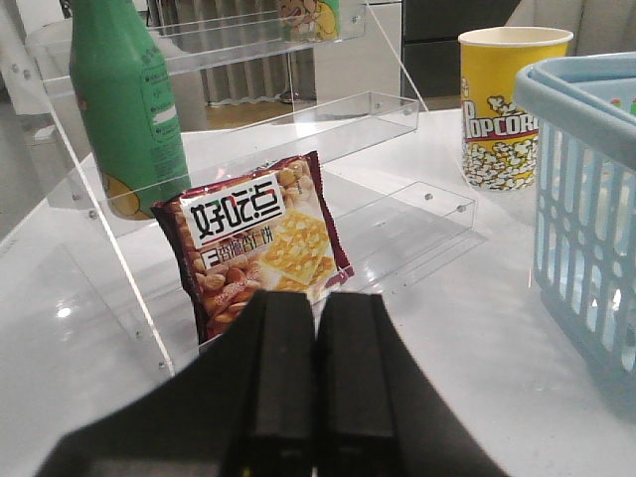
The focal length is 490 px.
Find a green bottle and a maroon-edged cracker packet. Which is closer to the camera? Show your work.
Green bottle: pixel (124, 99), depth ≈ 33.3 cm
Maroon-edged cracker packet: pixel (259, 239), depth ≈ 37.2 cm
Comparison: 33.3 < 37.2
Closer: green bottle
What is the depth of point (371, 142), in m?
0.495
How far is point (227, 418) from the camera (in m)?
0.069
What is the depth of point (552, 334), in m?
0.375
